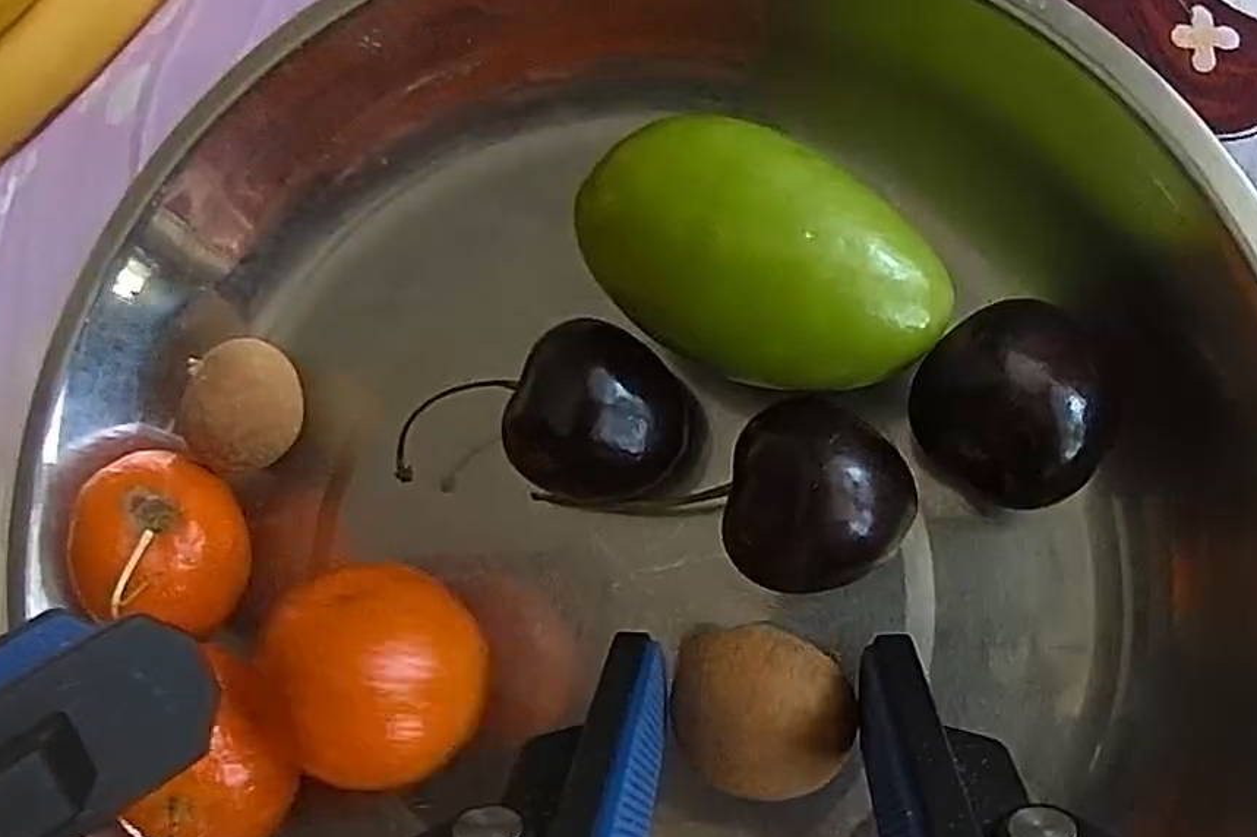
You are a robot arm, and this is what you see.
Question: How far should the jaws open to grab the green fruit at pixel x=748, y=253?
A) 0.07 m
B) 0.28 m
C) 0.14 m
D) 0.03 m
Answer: D

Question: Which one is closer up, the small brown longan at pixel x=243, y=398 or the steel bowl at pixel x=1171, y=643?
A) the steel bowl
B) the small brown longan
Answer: A

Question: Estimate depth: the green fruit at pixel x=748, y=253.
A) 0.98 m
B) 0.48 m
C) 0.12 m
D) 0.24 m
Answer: C

